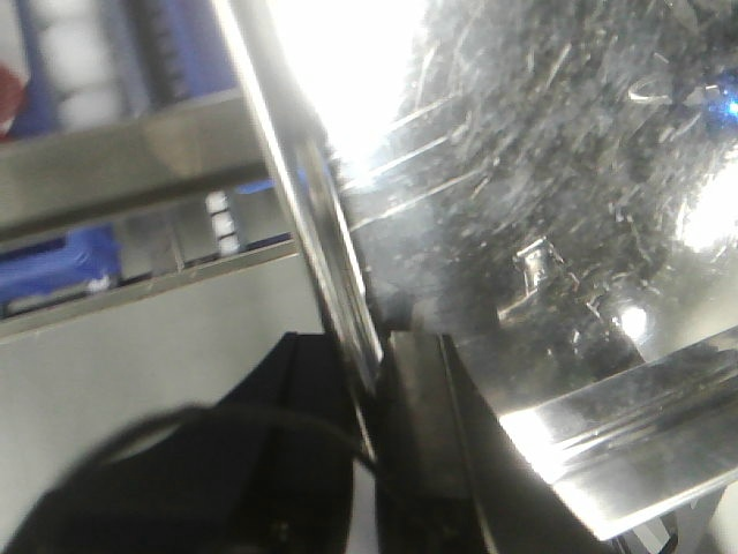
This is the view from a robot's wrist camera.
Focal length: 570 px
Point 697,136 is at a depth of 16.4 centimetres.
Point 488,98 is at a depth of 14.6 centimetres.
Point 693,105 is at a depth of 16.0 centimetres.
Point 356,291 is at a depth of 14.0 centimetres.
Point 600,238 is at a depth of 16.5 centimetres.
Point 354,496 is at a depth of 8.6 centimetres.
